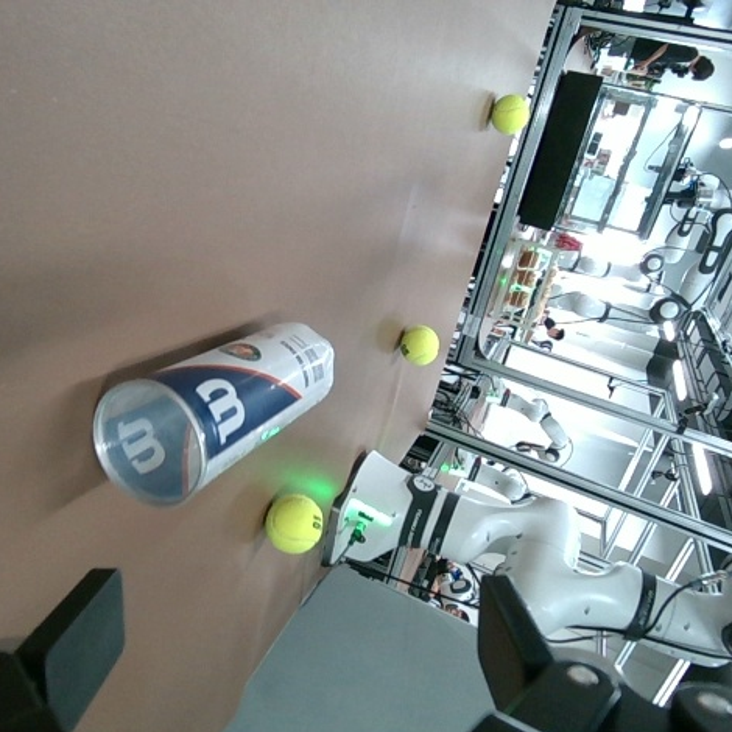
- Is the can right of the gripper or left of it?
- Left
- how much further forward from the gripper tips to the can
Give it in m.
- Around 0.184 m
